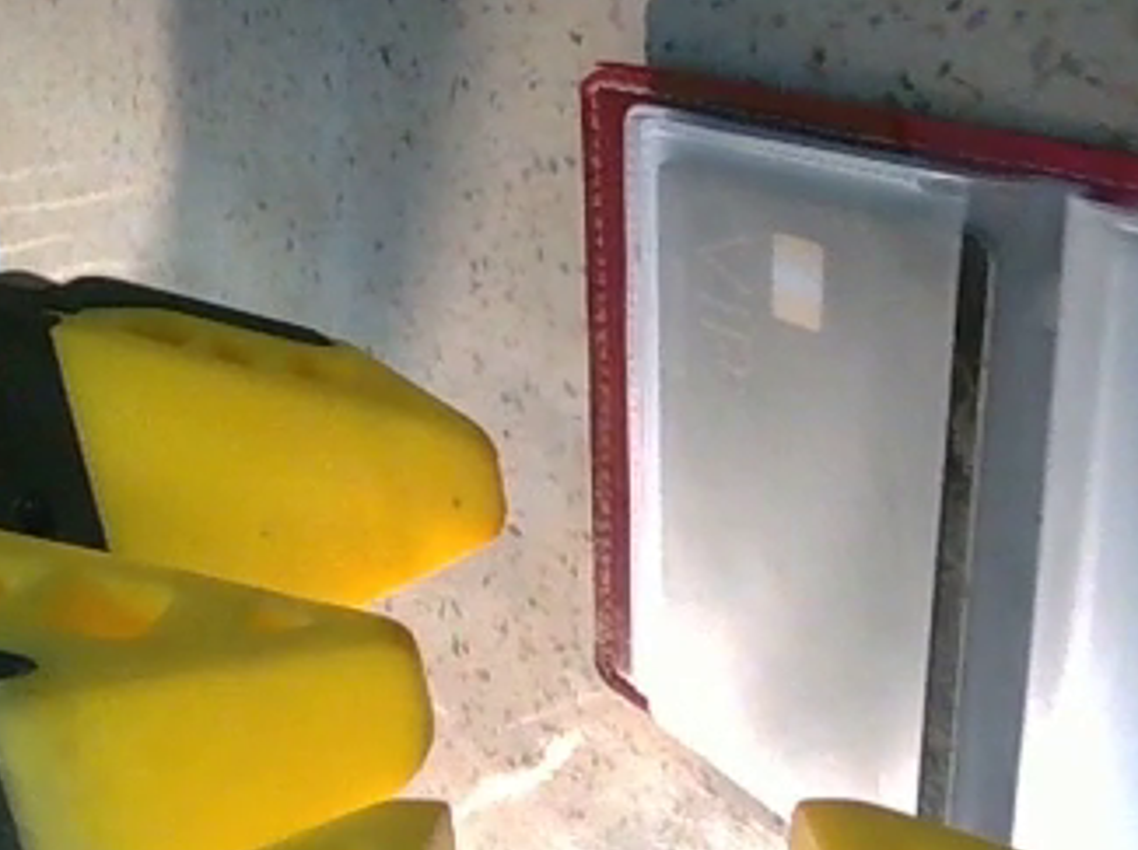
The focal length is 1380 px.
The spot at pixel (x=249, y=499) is 2.5 inches above the countertop.
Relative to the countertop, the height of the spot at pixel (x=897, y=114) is 0.0 inches.
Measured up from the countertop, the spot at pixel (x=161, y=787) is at 3.8 inches.
